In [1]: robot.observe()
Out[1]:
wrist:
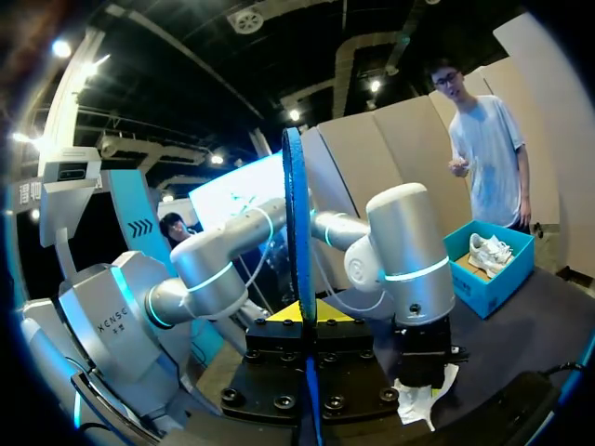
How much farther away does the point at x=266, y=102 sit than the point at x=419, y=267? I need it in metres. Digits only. 3.33
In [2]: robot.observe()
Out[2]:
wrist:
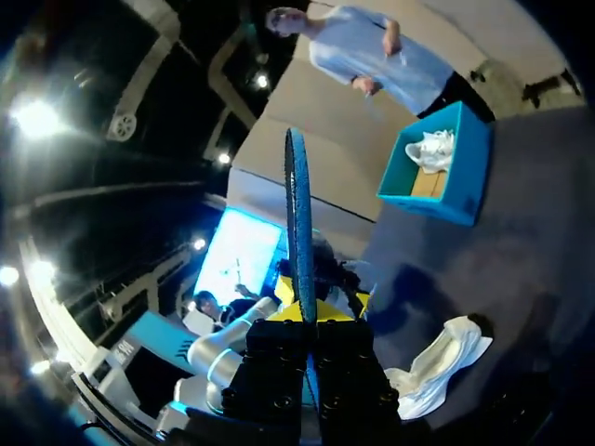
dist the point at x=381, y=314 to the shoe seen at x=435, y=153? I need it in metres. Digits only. 0.57
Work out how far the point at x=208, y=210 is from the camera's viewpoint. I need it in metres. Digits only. 3.98
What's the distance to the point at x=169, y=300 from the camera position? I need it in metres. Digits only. 3.50
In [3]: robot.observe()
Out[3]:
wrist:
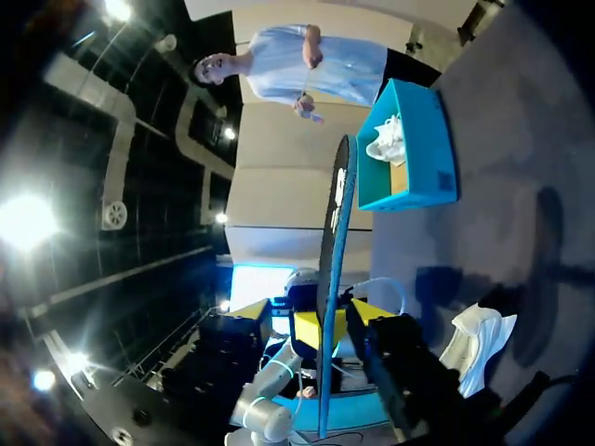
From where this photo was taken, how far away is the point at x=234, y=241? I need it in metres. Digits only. 1.92
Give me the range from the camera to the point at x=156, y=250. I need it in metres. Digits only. 2.80
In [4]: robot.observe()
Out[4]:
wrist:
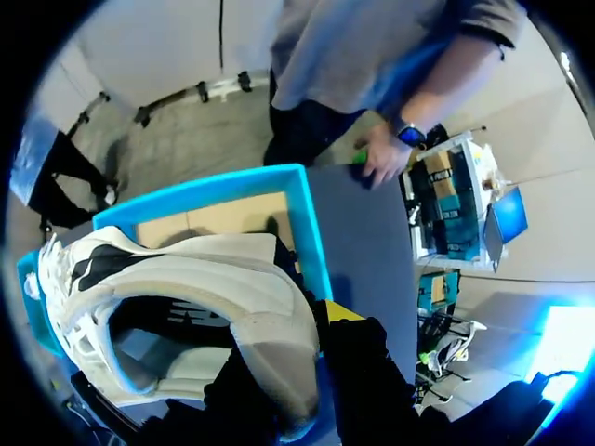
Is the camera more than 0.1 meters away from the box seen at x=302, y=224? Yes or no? yes
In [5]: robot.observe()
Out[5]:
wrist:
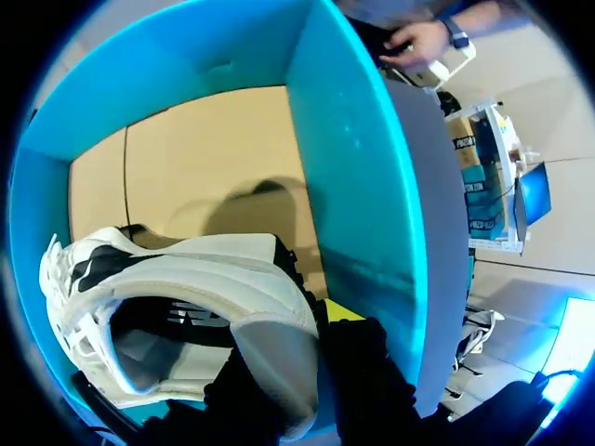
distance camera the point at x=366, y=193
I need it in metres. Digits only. 0.11
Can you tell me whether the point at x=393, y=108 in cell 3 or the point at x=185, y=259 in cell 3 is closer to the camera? point at x=393, y=108 in cell 3
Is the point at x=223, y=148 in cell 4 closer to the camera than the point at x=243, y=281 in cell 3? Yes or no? yes
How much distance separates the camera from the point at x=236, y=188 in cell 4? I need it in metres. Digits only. 0.30
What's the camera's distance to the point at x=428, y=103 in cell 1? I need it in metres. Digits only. 1.65
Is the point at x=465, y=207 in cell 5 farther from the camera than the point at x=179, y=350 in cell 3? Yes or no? no
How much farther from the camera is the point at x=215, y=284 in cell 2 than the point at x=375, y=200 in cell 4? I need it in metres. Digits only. 1.28
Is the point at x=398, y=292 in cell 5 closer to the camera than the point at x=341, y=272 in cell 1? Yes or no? yes
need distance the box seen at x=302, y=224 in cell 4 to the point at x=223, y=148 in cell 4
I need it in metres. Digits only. 1.08
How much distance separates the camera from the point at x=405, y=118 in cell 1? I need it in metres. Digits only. 1.76
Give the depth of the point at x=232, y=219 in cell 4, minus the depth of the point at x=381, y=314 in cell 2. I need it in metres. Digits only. -0.25
